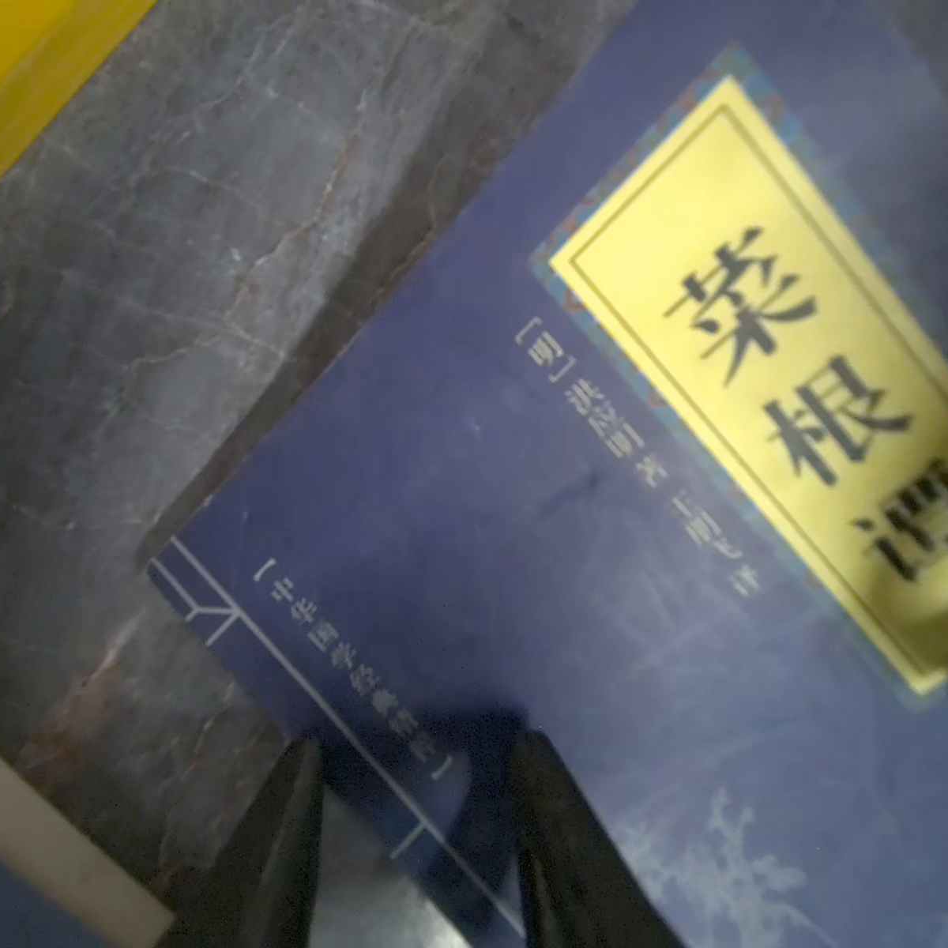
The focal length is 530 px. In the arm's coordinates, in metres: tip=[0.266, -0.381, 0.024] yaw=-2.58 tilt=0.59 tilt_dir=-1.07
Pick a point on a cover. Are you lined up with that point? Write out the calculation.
Cover: at (541, 493)
Spot straight below the gripper: (405, 768)
Gap right in the picture ≈ 0.022 m
Gap up in the picture ≈ 0.045 m
Picture right, in the arm's axes = (cos(yaw), sin(yaw)) = (cos(-2.58), sin(-2.58)) = (-0.846, -0.533)
Picture up, in the arm's axes = (-sin(yaw), cos(yaw)) = (0.533, -0.846)
Move = gap right × picture right + gap up × picture up = 0.022 × (-0.846, -0.533) + 0.045 × (0.533, -0.846) = (0.005, -0.050) m
New position = tip + move = (0.266, -0.381) + (0.005, -0.050) = (0.271, -0.431) m
Length of the move = √(0.005² + (-0.050)²) = 0.050 m
Lined up (within 0.02 m)? 0.050 ≥ 0.02, so no
